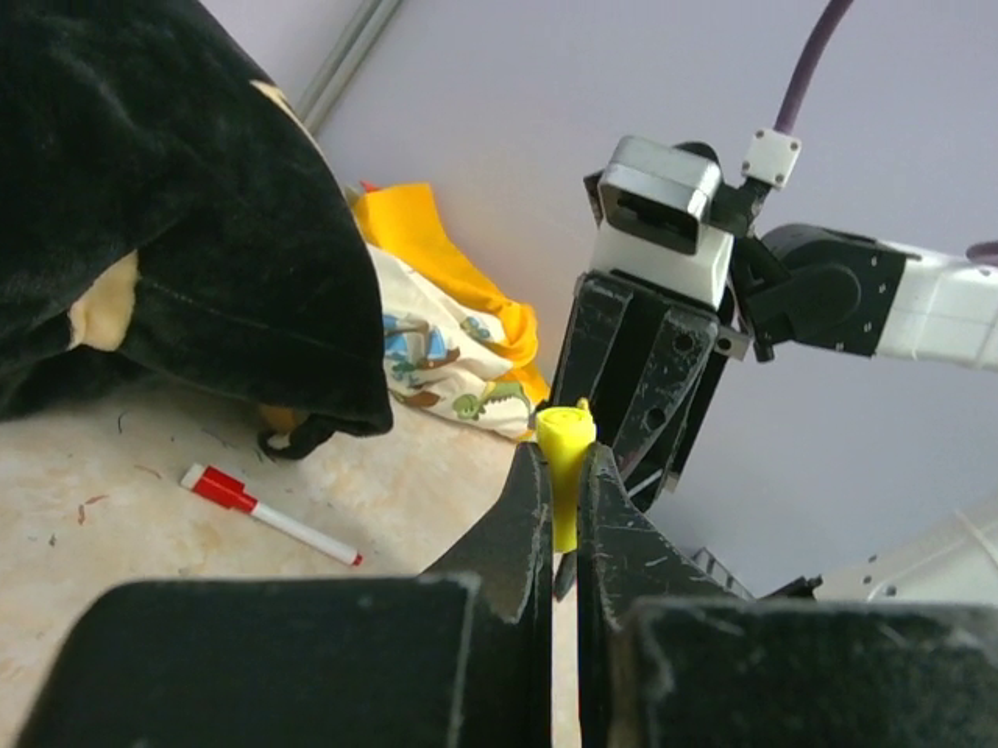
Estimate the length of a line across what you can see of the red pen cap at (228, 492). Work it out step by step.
Physical size: about 4.0 cm
Endpoints: (187, 471), (254, 505)
Apparent size = sqrt((254 - 187)^2 + (505 - 471)^2) = 75 px
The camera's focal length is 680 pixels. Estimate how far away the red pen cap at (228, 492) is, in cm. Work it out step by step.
Depth = focal length * physical size / apparent size = 680 * 4.0 / 75 = 36.3 cm
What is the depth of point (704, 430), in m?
0.78
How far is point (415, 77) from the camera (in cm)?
81.9
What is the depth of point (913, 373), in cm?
70.5
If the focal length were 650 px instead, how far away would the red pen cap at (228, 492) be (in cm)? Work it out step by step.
Depth = focal length * physical size / apparent size = 650 * 4.0 / 75 = 34.7 cm
